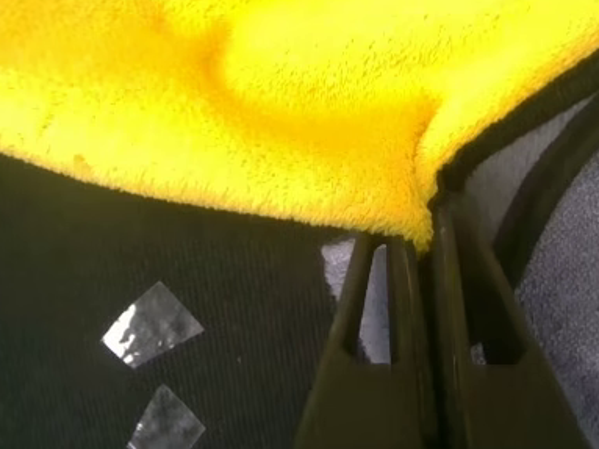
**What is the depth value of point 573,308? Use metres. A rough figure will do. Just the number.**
0.15

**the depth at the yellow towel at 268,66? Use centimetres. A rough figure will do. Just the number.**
13

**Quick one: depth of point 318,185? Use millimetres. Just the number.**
126

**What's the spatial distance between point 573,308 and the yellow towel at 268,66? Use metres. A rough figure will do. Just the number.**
0.11

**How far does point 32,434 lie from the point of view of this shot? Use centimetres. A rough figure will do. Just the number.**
18

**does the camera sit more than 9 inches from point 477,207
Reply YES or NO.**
NO

